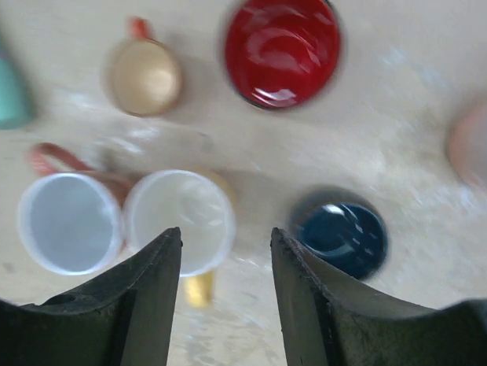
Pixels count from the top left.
**Question:** how far is the red plate at pixel <283, 33> off the gripper centerline, left or right, in centimeters? Tell me briefly.
**Answer:** About 5 cm to the right.

**Question:** how far forward must the claw go to be level with the red plate at pixel <283, 33>
Report lengths in centimeters. Tell me briefly.
**Answer:** Roughly 23 cm ahead of the tips.

**Question:** Whether the mug at pixel <143, 80> is to the gripper's right. Yes or no?
**Answer:** No

**Question:** Would the hand remain short of the mug at pixel <143, 80> following a 10 cm forward move along its axis? Yes or no?
**Answer:** Yes

